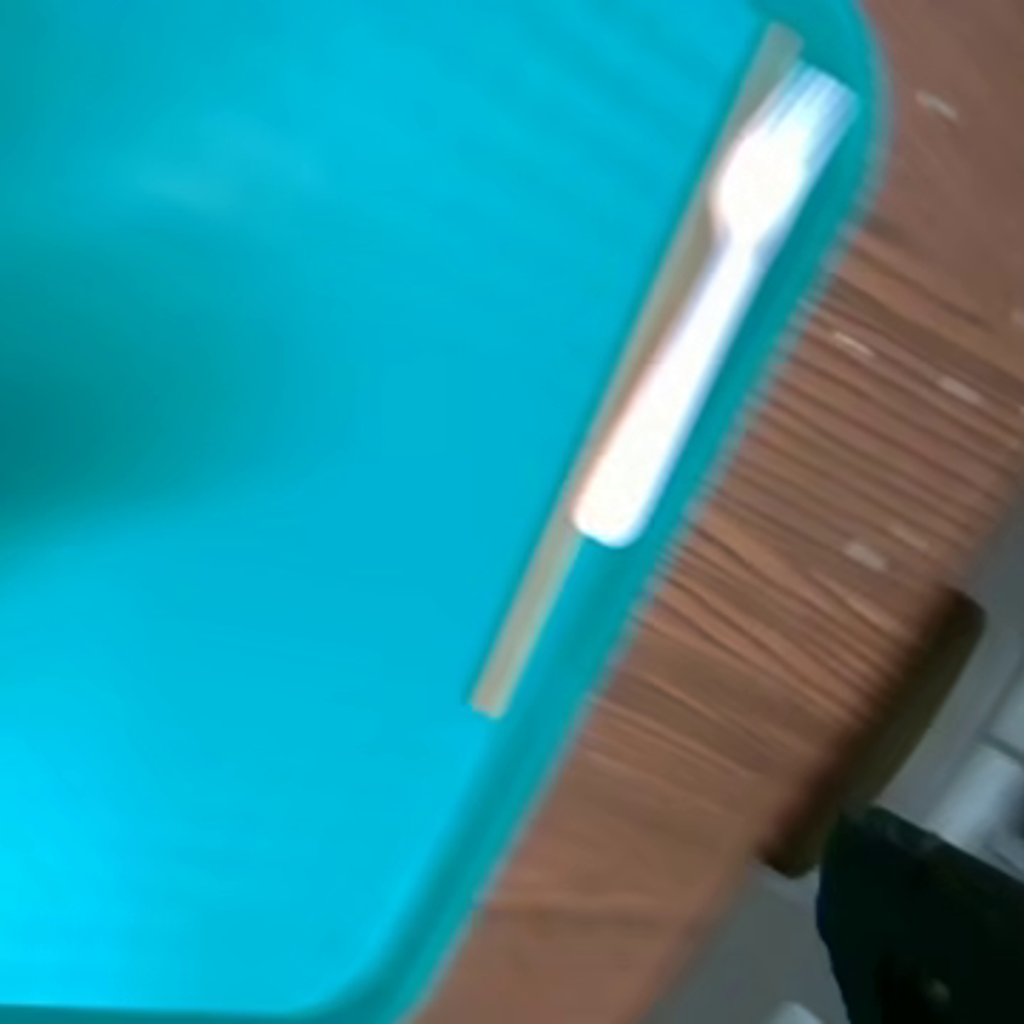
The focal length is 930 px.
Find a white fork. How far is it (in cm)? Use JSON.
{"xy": [783, 146], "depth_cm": 28.8}
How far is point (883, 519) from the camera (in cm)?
38.3
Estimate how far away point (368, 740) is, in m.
0.32
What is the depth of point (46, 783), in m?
0.28
